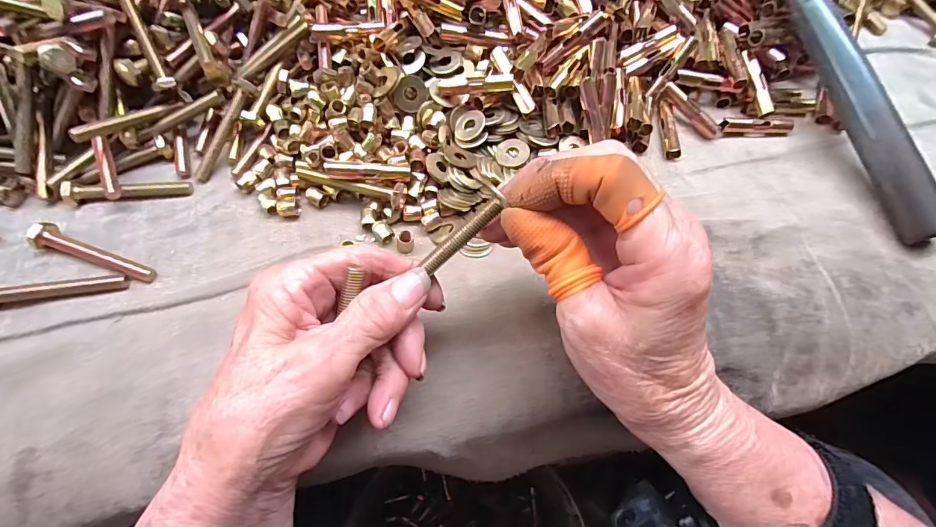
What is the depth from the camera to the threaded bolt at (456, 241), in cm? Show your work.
Edge pixels: (424, 271), (502, 198)
True size parallel to the image plane ≈ 4.4 cm
Apparent size = √((502 − 424)² + (271 − 198)²) = 107 px
Focal length ≈ 430 px
Depth = focal length × true size / apparent size = 430 × 4.4 / 107 = 17.7 cm
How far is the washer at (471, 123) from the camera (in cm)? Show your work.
Edge pixels: (469, 110), (469, 141)
True size parallel to the image plane ≈ 2.0 cm
Apparent size = 141 − 110 = 31 px
Depth = focal length × true size / apparent size = 430 × 2.0 / 31 = 27.7 cm
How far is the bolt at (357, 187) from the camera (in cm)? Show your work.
Edge pixels: (296, 170), (404, 201)
True size parallel to the image plane ≈ 6.6 cm
Apparent size = √((404 − 296)² + (201 − 170)²) = 112 px
Depth = focal length × true size / apparent size = 430 × 6.6 / 112 = 25.3 cm
